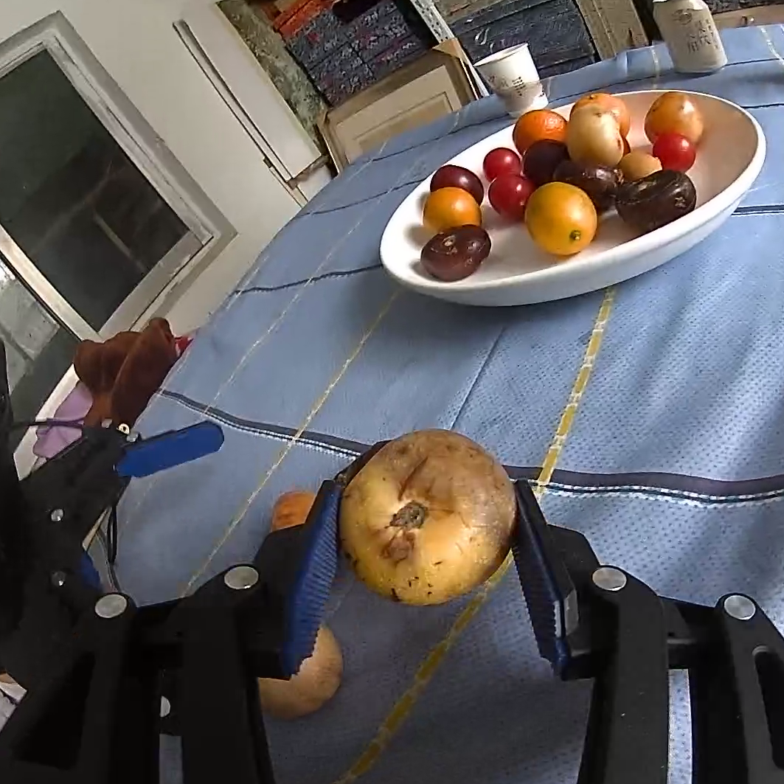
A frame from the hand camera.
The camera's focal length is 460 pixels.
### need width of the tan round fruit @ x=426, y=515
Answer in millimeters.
43 mm

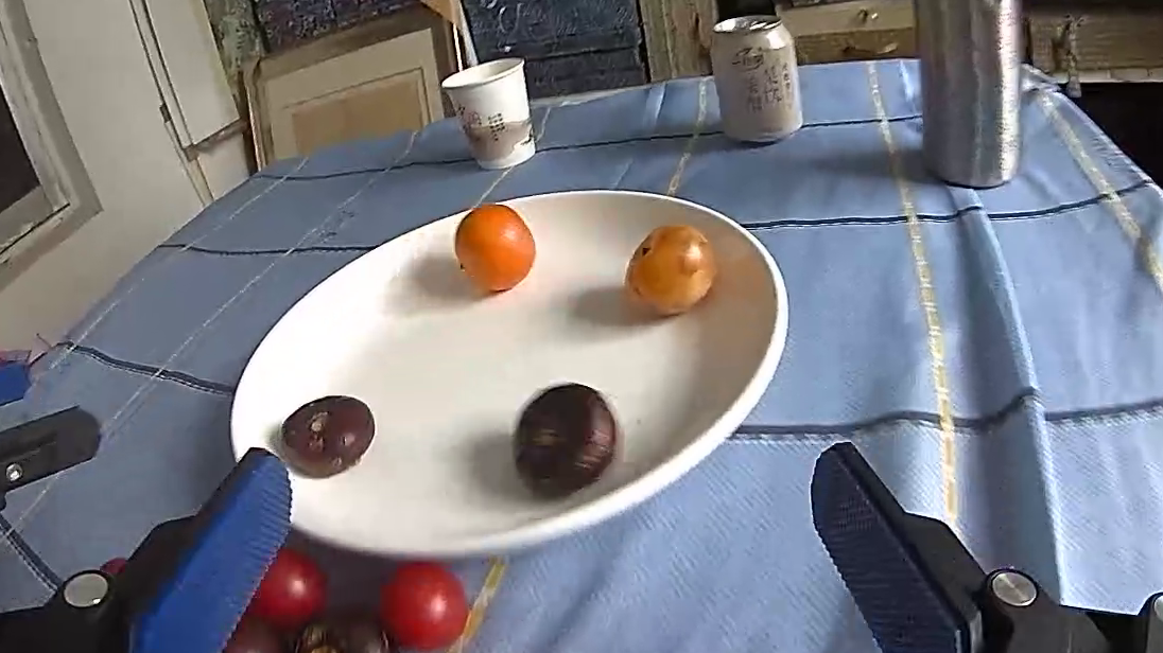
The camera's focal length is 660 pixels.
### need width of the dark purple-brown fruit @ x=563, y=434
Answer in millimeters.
39 mm

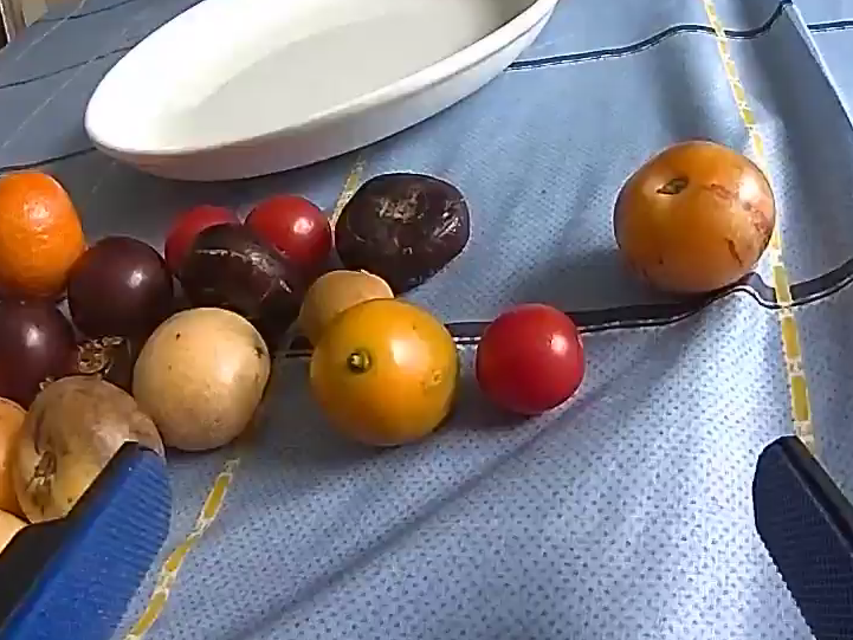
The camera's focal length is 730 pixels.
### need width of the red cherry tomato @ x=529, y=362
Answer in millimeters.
26 mm

